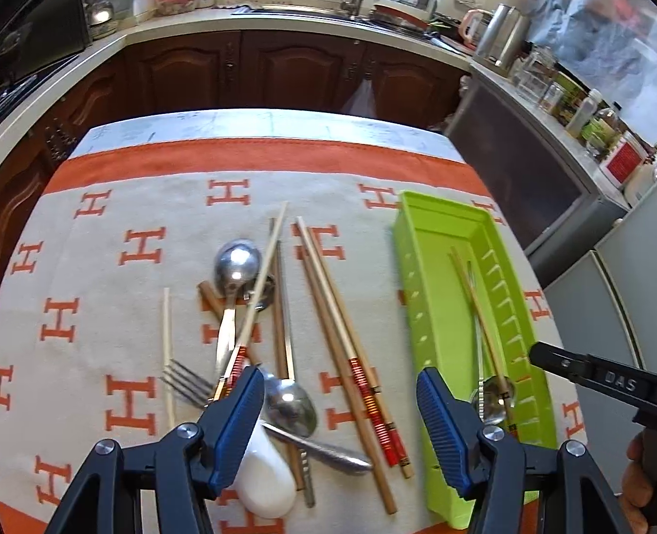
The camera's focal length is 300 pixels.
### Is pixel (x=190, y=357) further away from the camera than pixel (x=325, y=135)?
No

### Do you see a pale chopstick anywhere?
Yes

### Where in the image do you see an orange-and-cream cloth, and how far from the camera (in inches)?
(x=95, y=240), 10 inches

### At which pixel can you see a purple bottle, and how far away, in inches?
Not in the image

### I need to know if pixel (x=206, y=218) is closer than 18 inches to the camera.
Yes

